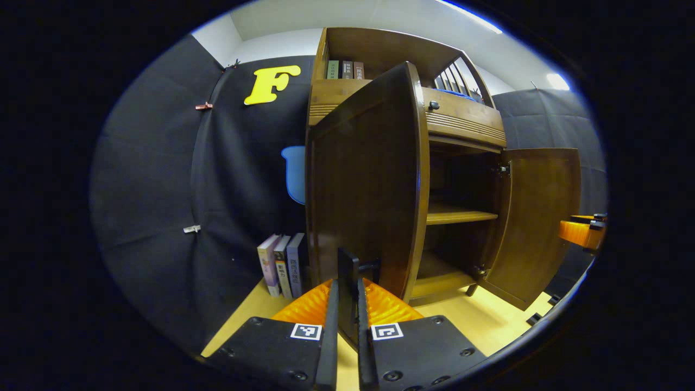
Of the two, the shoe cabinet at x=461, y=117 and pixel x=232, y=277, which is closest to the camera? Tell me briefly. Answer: The shoe cabinet at x=461, y=117 is closer.
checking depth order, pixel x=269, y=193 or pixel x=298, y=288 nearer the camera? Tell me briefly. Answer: Pretty sure it's pixel x=298, y=288.
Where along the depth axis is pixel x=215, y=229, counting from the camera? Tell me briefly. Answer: Estimated at 72.6 centimeters.
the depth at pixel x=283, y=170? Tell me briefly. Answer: Looks like 76.1 centimeters.
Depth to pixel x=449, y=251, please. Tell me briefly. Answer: 65.2 centimeters.
